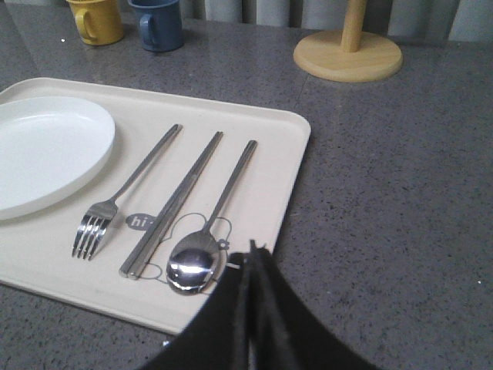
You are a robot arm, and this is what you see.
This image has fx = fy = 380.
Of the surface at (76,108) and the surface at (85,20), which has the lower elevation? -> The surface at (76,108) is lower.
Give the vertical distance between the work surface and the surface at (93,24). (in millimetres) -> Its height is 35 mm.
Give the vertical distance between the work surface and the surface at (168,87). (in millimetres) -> It's 0 mm up.
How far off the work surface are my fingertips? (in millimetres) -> The tips are 136 mm up.
